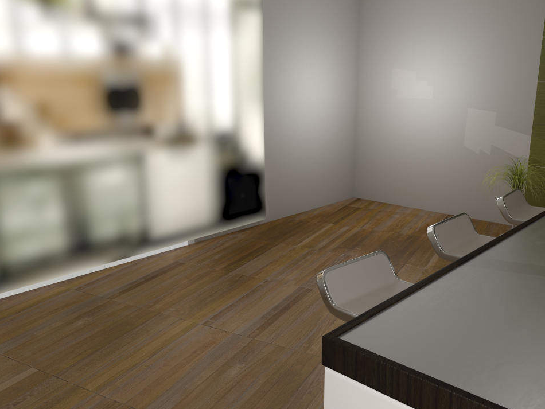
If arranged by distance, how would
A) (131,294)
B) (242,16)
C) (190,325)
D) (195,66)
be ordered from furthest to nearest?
1. (242,16)
2. (195,66)
3. (131,294)
4. (190,325)

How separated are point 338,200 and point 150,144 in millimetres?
2961

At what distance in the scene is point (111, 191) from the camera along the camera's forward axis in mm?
4247

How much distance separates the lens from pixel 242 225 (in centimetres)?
542

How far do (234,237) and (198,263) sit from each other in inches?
30.7

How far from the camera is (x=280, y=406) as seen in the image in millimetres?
2478

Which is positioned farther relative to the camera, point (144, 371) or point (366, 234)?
point (366, 234)

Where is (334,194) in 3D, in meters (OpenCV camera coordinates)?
(0.79, -0.12, 6.55)

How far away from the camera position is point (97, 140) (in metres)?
4.09

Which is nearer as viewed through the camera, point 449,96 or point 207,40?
point 207,40

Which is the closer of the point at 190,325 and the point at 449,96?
the point at 190,325

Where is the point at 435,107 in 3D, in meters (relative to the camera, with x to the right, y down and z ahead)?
(1.87, -1.11, 5.86)

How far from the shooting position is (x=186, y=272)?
13.9 feet

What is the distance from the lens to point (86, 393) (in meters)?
2.59

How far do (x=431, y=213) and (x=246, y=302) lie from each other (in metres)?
3.21

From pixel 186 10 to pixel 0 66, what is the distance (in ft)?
5.51

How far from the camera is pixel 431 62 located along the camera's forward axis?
5797 millimetres

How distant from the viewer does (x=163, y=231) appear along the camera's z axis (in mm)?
4691

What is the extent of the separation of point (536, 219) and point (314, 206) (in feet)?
15.6

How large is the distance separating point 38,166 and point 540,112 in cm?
465

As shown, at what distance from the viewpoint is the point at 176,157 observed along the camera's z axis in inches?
184

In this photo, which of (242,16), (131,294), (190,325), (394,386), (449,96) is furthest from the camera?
(449,96)

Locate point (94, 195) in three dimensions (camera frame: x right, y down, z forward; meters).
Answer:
(-1.46, -0.07, 4.14)
